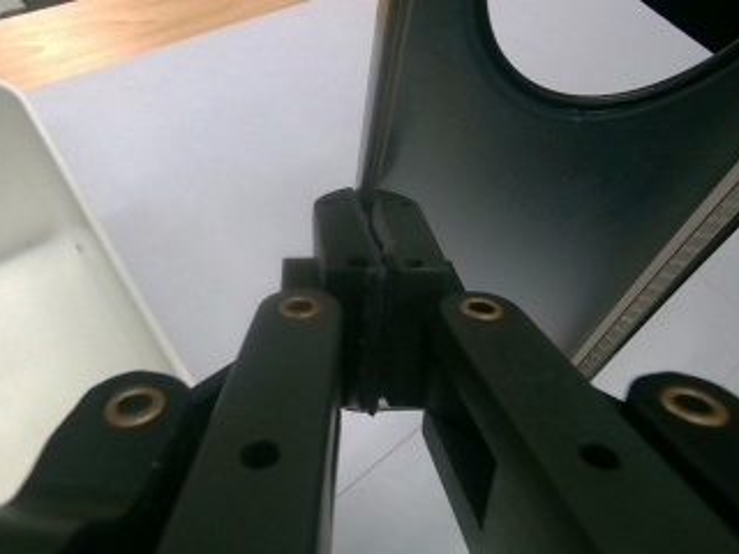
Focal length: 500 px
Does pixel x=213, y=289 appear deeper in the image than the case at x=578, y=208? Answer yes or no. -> yes
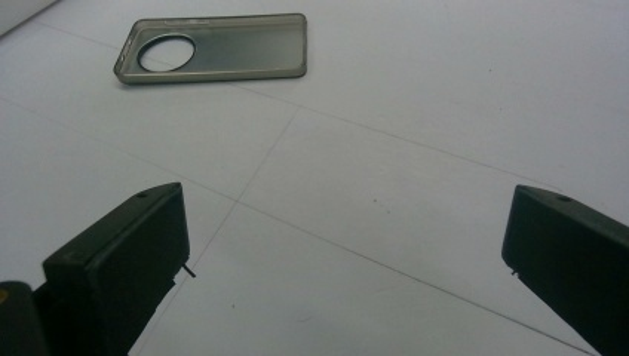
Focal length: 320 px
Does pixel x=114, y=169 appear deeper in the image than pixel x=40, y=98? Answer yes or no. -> no
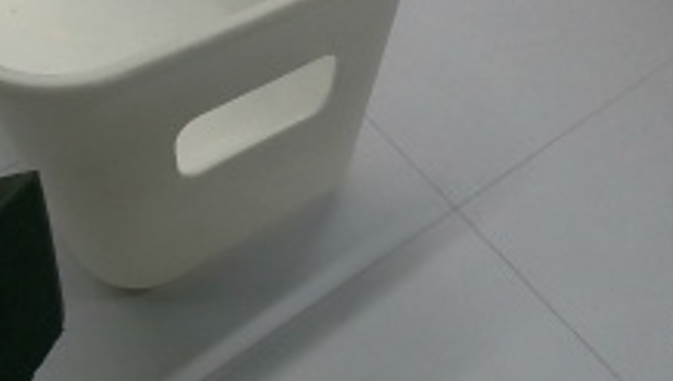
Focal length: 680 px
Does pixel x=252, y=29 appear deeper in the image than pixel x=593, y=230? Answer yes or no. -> no
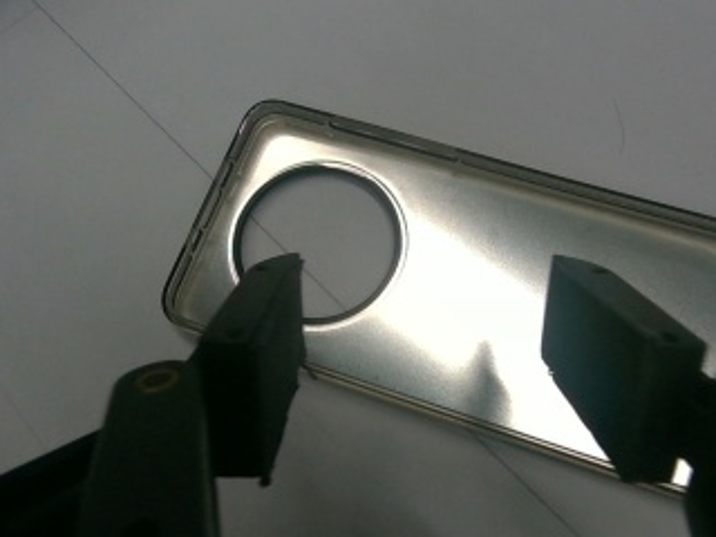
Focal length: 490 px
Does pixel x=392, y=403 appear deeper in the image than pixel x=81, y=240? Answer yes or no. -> no
